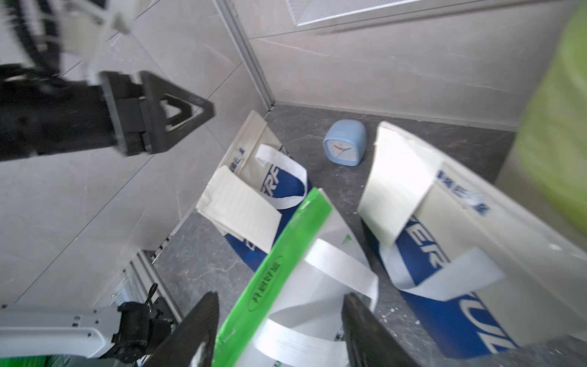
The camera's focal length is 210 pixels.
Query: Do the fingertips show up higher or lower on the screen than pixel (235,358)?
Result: higher
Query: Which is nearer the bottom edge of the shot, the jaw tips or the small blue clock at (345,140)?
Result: the jaw tips
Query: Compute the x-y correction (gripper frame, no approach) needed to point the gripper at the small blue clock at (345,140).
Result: right by 141 mm and down by 40 mm
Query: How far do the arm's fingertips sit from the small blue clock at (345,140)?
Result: 429 mm
